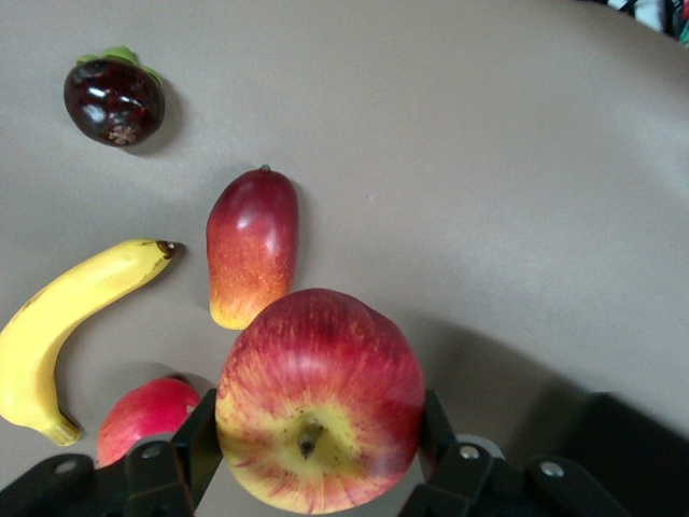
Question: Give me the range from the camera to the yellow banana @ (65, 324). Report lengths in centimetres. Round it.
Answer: I'd estimate 30 centimetres.

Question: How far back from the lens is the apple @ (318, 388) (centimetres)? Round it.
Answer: 13 centimetres from the camera.

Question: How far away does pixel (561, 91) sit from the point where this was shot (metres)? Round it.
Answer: About 0.34 metres from the camera.

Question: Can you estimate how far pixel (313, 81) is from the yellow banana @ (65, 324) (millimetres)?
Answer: Around 260 millimetres.

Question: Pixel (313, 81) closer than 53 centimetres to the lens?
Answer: Yes

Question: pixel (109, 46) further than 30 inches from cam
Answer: No

